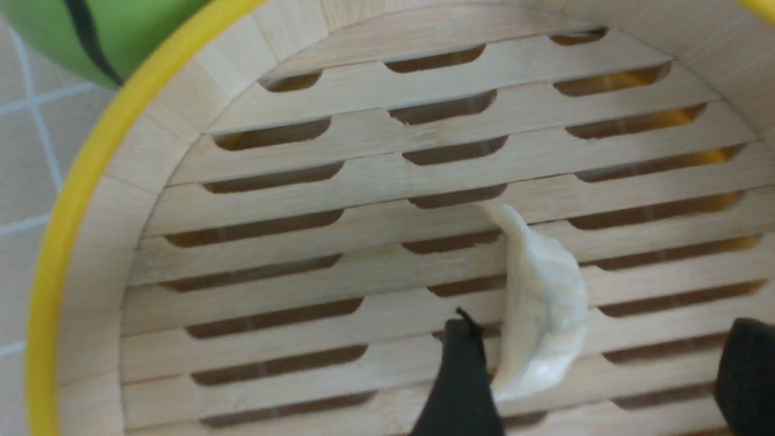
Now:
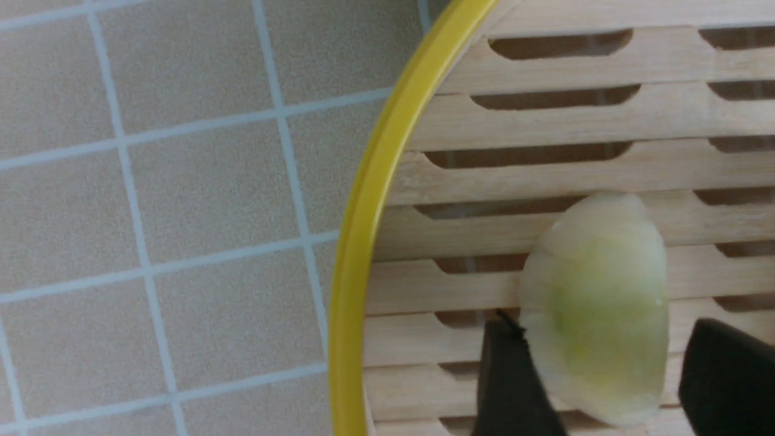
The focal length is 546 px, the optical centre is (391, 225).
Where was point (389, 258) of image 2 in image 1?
[138, 332]
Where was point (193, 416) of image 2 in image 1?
out of view
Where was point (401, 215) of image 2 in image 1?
[147, 292]
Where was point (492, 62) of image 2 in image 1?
[213, 154]
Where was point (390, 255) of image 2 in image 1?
[139, 329]
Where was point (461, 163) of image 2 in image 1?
[196, 242]
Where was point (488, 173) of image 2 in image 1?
[221, 248]
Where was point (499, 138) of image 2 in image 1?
[227, 218]
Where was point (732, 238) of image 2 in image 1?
[440, 280]
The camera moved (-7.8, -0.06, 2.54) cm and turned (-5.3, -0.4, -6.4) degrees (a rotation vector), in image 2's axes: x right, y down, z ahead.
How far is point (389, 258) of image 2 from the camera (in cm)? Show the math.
Match in image 1: (138, 332)
Lens distortion: small
Without the rotation = (138, 332) rotated by (5.3, 0.4, 6.4) degrees = (138, 252)
Shift in x = 138 - 389 = -251 px
Pixels from centre = 138 - 391 = -253 px
Depth = (focal length * move right - pixels from centre * move ahead) / shift = (546 * (-7.8) - (-253) * 2.54) / (-251) = (-4258.8 - (-642.62)) / (-251) = -3616.18 / (-251) = 14.4 cm
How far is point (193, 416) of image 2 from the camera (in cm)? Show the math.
Match in image 1: out of view, so can't triangulate
Depth ~ 16.8 cm
